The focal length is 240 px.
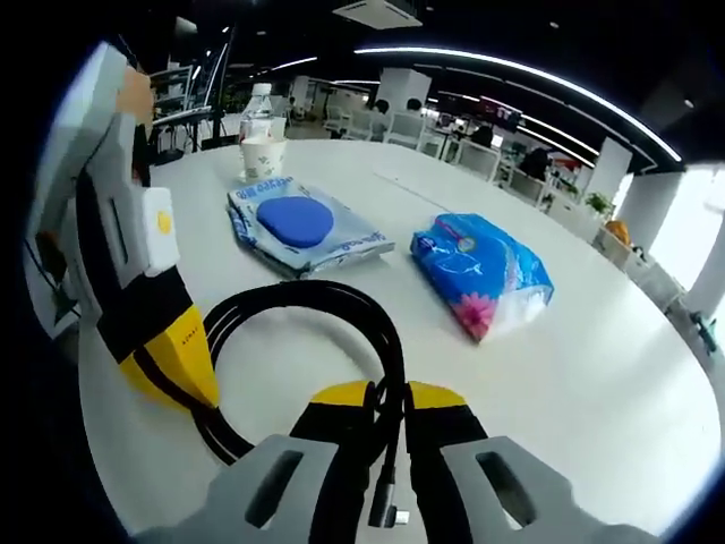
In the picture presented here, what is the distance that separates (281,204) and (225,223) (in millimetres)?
76

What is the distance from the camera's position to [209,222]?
0.768ft

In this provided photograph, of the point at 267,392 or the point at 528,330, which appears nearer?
the point at 267,392

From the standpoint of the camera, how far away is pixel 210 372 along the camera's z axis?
7.6 centimetres

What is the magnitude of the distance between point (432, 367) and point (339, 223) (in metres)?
0.182

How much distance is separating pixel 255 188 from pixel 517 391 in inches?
14.95

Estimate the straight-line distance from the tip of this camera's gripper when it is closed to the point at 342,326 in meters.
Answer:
0.068

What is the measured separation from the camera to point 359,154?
0.641m

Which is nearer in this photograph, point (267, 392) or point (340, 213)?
point (267, 392)

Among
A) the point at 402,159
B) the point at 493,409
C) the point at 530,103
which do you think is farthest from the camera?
the point at 530,103

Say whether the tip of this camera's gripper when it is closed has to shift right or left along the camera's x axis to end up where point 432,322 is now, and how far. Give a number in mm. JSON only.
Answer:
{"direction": "right", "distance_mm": 29}

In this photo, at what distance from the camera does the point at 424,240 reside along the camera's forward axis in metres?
0.250

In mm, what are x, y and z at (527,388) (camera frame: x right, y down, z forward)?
(123, 97, 166)

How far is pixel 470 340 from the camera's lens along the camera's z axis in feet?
0.646

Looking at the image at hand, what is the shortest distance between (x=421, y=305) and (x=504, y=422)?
0.126 m

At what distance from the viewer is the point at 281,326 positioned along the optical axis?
16.2 cm

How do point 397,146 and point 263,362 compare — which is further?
point 397,146

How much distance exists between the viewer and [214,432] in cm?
8.2

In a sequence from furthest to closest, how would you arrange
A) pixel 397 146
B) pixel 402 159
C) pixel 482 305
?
pixel 397 146 → pixel 402 159 → pixel 482 305

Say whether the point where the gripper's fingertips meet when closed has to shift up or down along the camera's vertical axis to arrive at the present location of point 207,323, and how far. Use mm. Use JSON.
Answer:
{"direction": "up", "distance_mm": 23}

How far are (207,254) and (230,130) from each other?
6.879 ft

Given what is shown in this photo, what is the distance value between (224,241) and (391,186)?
0.335 metres

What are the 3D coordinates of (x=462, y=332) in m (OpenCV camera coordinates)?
(0.068, 0.050, 0.202)

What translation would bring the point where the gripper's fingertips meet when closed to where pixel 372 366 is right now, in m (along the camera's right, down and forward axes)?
(-0.020, 0.007, 0.030)

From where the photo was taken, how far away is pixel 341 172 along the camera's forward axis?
460 mm

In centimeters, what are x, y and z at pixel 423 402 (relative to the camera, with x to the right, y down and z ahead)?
(1.5, 5.1, 8.7)

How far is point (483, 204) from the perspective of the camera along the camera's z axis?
54.1 cm
